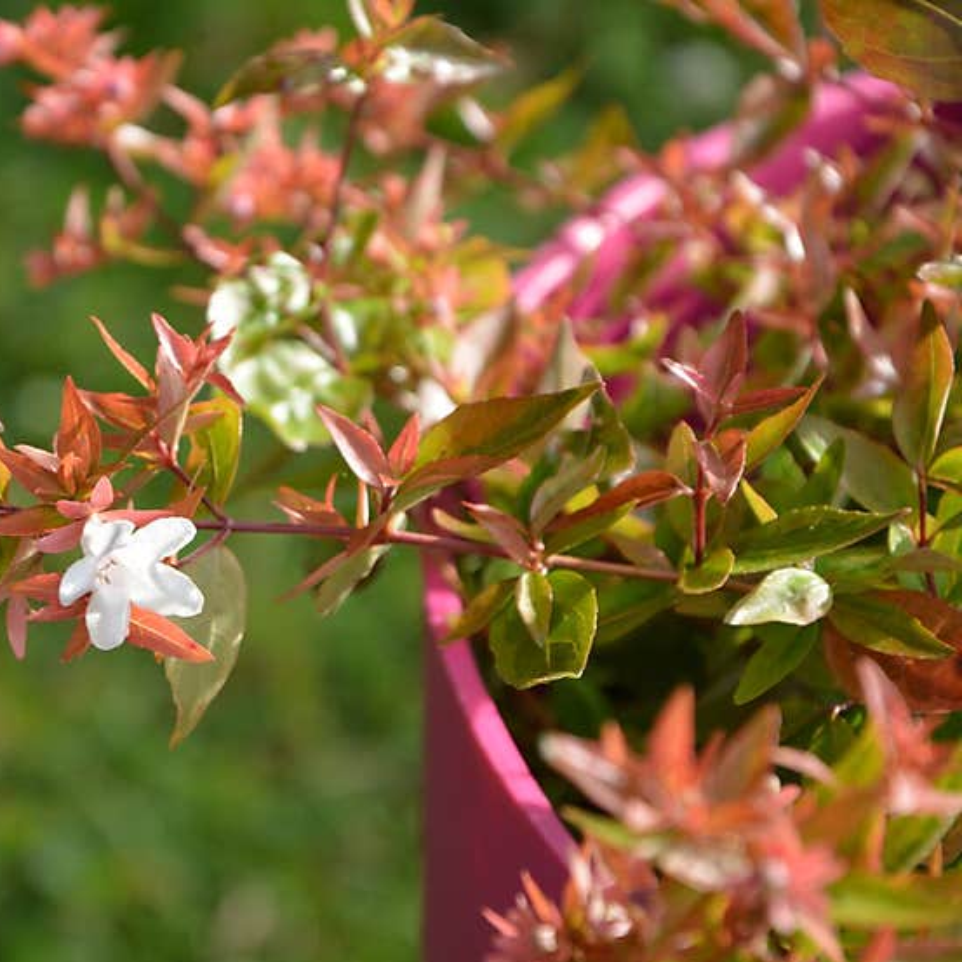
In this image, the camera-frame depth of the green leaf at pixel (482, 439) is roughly 47.9 cm.
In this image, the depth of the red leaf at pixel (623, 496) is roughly 48.9 cm.
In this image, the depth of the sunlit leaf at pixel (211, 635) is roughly 48.3 cm.
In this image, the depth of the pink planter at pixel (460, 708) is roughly 52.9 cm.
